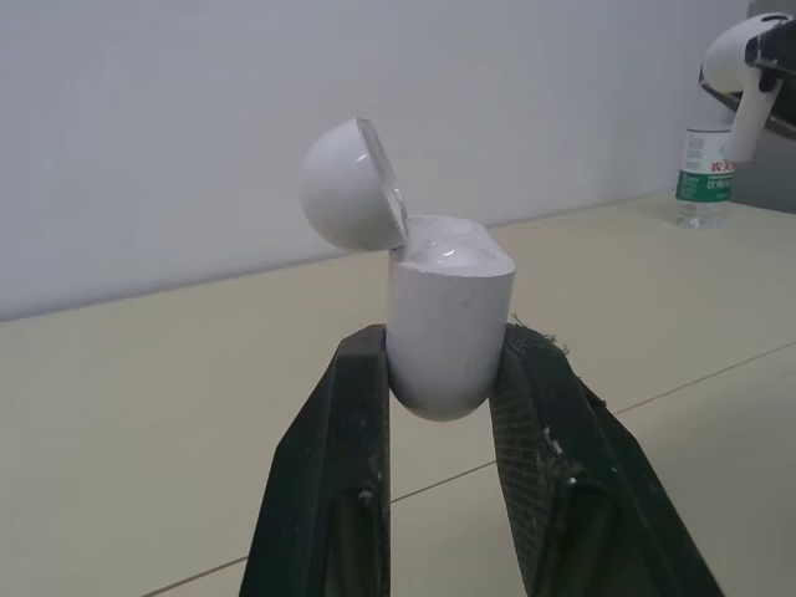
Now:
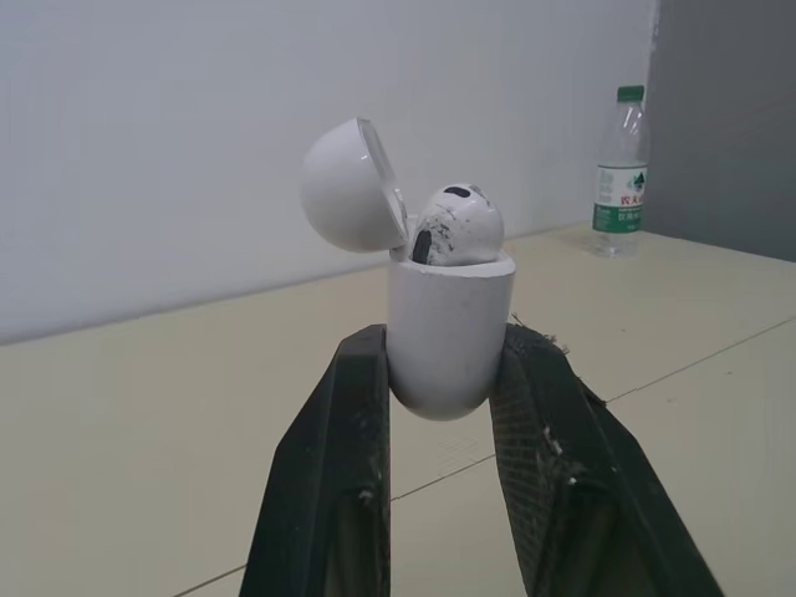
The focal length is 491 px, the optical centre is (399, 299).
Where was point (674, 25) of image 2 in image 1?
out of view
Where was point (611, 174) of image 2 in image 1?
[702, 139]
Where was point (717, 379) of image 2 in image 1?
out of view
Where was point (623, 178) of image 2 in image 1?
[716, 143]
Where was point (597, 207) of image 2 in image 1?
[683, 174]
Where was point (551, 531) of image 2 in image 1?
on the gripper
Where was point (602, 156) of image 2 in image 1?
[693, 118]
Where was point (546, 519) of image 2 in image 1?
on the gripper
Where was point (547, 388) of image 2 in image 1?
on the gripper
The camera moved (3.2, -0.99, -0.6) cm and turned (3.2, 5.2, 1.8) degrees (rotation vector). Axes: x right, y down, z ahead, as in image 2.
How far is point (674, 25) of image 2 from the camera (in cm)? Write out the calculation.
Same point in image 1: out of view, so can't triangulate
Estimated depth ≈ 75.6 cm
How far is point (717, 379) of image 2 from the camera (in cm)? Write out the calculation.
Same point in image 1: out of view, so can't triangulate
Estimated depth ≈ 37.6 cm
